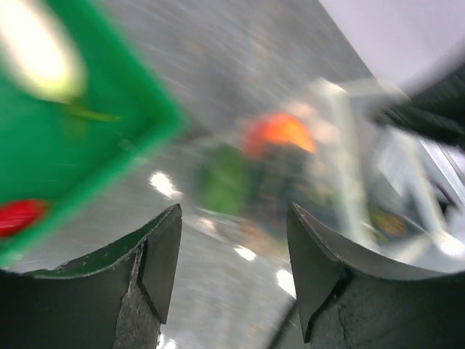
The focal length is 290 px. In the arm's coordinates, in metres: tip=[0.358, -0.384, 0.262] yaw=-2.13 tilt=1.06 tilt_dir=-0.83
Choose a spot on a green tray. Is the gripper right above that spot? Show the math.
Green tray: at (57, 167)
Spot straight below the gripper: (154, 211)
Error right in the image: about -0.111 m
Error up in the image: about 0.050 m
Image right, in the arm's axes = (cos(yaw), sin(yaw)) = (cos(-2.13), sin(-2.13)) = (-0.531, -0.848)
Image up, in the arm's axes = (-sin(yaw), cos(yaw)) = (0.848, -0.531)
Move = error right * image right + error up * image up = -0.111 * (-0.531, -0.848) + 0.050 * (0.848, -0.531) = (0.101, 0.068) m
Goal = tip + move = (0.358, -0.384) + (0.101, 0.068) = (0.459, -0.316) m
Distance to move = sqrt(0.101^2 + 0.068^2) = 0.122 m
Lined up (within 0.02 m)? 0.122 >= 0.02, so no
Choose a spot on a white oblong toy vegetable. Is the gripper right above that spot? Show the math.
White oblong toy vegetable: at (41, 58)
Spot straight below the gripper: (154, 211)
Error right in the image: about -0.125 m
Error up in the image: about 0.152 m
Image right, in the arm's axes = (cos(yaw), sin(yaw)) = (cos(-2.13), sin(-2.13)) = (-0.531, -0.848)
Image up, in the arm's axes = (-sin(yaw), cos(yaw)) = (0.848, -0.531)
Move = error right * image right + error up * image up = -0.125 * (-0.531, -0.848) + 0.152 * (0.848, -0.531) = (0.195, 0.025) m
Goal = tip + move = (0.358, -0.384) + (0.195, 0.025) = (0.553, -0.359) m
Distance to move = sqrt(0.195^2 + 0.025^2) = 0.197 m
Lined up (within 0.02 m)? 0.197 >= 0.02, so no
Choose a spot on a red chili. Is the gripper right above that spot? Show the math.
Red chili: at (18, 214)
Spot straight below the gripper: (154, 211)
Error right in the image: about -0.138 m
Error up in the image: about -0.002 m
Image right, in the arm's axes = (cos(yaw), sin(yaw)) = (cos(-2.13), sin(-2.13)) = (-0.531, -0.848)
Image up, in the arm's axes = (-sin(yaw), cos(yaw)) = (0.848, -0.531)
Move = error right * image right + error up * image up = -0.138 * (-0.531, -0.848) + (-0.002) * (0.848, -0.531) = (0.072, 0.118) m
Goal = tip + move = (0.358, -0.384) + (0.072, 0.118) = (0.430, -0.266) m
Distance to move = sqrt(0.072^2 + 0.118^2) = 0.138 m
Lined up (within 0.02 m)? 0.138 >= 0.02, so no
